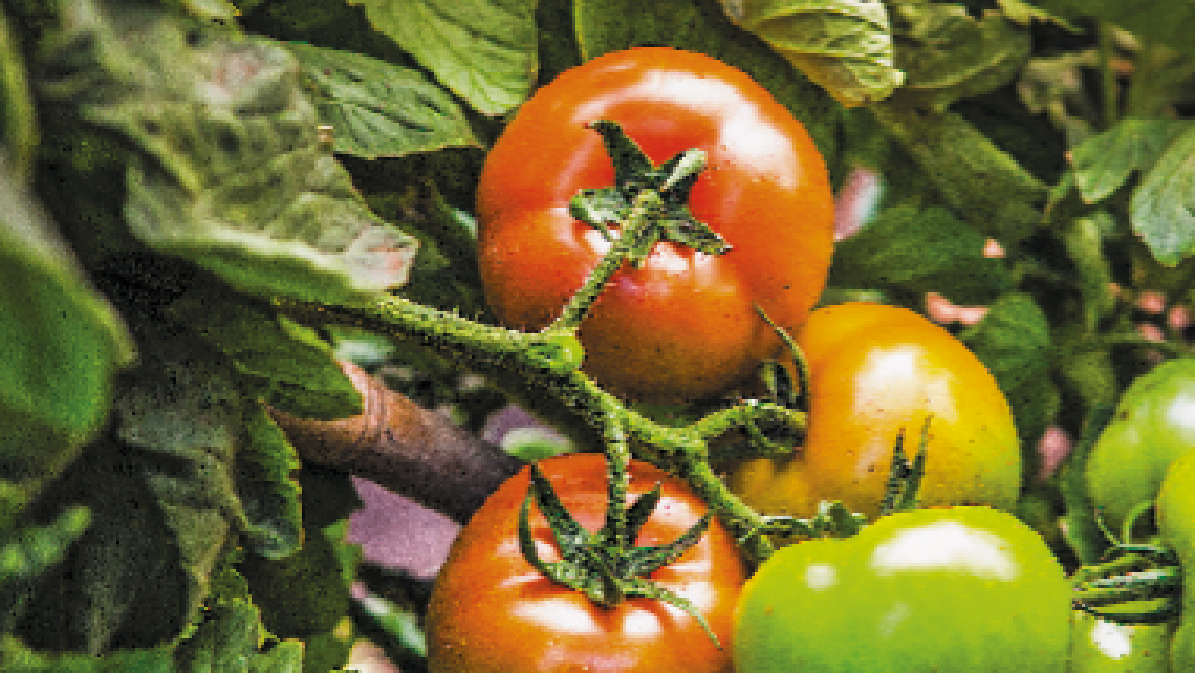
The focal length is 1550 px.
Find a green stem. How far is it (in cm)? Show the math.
Pixel: (573, 391)
Opposite edges: (278, 303), (762, 523)
Span in pixels = √((762 - 278)² + (523 - 303)²) = 532 px
Real span ≈ 10.6 cm
Distance from the camera = focal length · real span / span in pixels = 1550 · 10.6 / 532 = 30.9 cm
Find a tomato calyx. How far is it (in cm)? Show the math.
Pixel: (608, 551)
Opposite edges: (520, 514), (718, 639)
Span in pixels = √((718 - 520)² + (639 - 514)²) = 234 px
Real span ≈ 4.9 cm
Distance from the camera = focal length · real span / span in pixels = 1550 · 4.9 / 234 = 32.5 cm
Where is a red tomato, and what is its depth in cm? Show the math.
Pixel: (674, 284)
Opposite edges: (501, 136), (812, 303)
Span in pixels = √((812 - 501)² + (303 - 136)²) = 353 px
Real span ≈ 7.8 cm
Distance from the camera = focal length · real span / span in pixels = 1550 · 7.8 / 353 = 34.2 cm
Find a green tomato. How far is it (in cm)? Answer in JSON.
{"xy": [904, 646], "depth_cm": 29.5}
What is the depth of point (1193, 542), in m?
0.335
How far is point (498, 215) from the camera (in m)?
0.345
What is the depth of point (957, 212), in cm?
43.9
